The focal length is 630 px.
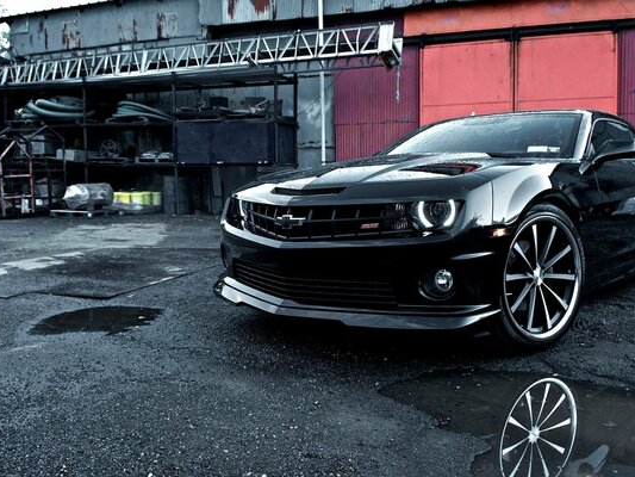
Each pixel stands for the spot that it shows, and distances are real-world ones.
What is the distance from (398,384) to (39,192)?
46.7ft

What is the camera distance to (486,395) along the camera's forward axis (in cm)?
248

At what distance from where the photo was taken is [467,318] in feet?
8.82

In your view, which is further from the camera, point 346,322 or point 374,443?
point 346,322

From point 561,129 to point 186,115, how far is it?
1148cm

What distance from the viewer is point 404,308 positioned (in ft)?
9.06

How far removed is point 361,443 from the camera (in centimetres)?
207

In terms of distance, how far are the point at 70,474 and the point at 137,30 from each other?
16.5m

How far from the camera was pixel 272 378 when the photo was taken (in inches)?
107

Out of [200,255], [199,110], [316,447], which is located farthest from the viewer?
[199,110]

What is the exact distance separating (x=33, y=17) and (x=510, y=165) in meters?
18.4

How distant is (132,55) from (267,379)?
44.1 feet

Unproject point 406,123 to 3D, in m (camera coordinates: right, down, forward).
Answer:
(2.05, -2.63, 14.29)

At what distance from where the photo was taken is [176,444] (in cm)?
206

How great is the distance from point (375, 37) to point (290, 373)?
35.2ft

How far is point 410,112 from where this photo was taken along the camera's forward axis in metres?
14.3

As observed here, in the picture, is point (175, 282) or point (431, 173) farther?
point (175, 282)

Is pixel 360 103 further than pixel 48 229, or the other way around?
pixel 360 103

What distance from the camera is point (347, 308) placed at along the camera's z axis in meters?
2.84

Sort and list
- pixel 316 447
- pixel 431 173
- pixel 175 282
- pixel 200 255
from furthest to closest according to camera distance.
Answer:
pixel 200 255 → pixel 175 282 → pixel 431 173 → pixel 316 447

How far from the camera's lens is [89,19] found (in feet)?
56.4

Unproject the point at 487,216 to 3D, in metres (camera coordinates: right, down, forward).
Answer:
(0.75, -0.10, 2.75)

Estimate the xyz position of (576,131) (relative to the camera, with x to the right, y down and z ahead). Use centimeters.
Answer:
(156, -64, 376)
